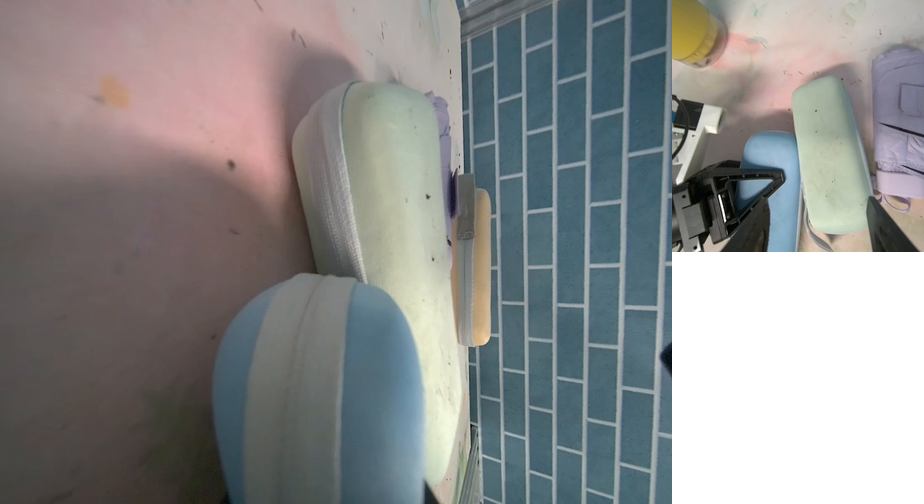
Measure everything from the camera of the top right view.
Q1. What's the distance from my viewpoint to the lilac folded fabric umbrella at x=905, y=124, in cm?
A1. 18.7 cm

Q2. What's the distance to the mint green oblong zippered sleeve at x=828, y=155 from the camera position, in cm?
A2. 19.7 cm

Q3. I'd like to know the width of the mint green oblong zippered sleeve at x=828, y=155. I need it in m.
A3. 0.078 m

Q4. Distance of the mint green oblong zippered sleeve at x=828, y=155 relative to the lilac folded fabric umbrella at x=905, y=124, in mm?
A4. 92 mm

